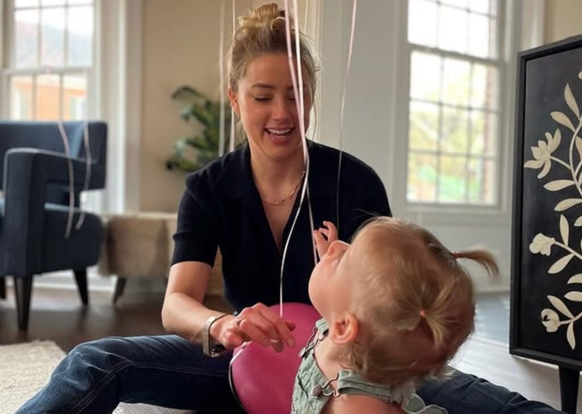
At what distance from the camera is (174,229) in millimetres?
2471

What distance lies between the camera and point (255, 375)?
94 cm

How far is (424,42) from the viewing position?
9.74ft

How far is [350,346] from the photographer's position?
28.3 inches

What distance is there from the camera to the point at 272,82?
992 mm

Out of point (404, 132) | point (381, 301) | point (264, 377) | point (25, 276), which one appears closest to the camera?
point (381, 301)

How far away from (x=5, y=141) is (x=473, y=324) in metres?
2.46

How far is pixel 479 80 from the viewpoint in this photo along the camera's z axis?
326 centimetres

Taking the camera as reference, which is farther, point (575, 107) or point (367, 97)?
point (367, 97)

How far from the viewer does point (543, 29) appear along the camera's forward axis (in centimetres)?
211

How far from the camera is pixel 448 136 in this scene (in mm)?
3219

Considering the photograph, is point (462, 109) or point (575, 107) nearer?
point (575, 107)

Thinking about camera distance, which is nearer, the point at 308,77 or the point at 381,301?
the point at 381,301

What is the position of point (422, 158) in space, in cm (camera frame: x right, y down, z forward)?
(64, -24, 313)

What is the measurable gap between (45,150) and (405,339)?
2.33 metres

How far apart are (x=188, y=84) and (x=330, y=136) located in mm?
1718

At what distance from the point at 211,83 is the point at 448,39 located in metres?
1.17

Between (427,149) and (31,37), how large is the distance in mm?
1997

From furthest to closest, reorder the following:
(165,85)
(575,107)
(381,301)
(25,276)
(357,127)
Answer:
(165,85) > (25,276) > (357,127) > (575,107) > (381,301)

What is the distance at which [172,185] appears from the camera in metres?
2.93

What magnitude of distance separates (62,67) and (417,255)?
9.09 ft

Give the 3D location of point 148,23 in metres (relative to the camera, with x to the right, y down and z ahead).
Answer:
(-0.64, -0.83, 2.87)

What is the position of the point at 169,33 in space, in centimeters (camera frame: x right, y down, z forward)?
(-53, -77, 282)
